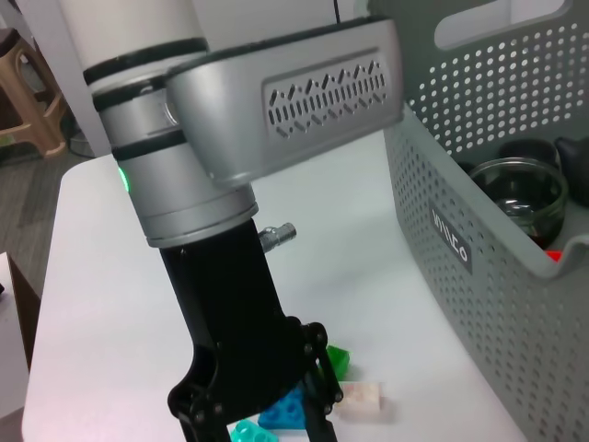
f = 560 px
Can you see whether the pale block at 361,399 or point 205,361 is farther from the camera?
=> pale block at 361,399
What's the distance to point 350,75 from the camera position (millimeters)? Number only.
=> 217
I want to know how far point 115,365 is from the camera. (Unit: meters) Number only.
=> 0.441
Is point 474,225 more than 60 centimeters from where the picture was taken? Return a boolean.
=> False
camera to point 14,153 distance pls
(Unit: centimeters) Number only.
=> 247.8
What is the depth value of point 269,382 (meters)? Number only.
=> 0.247
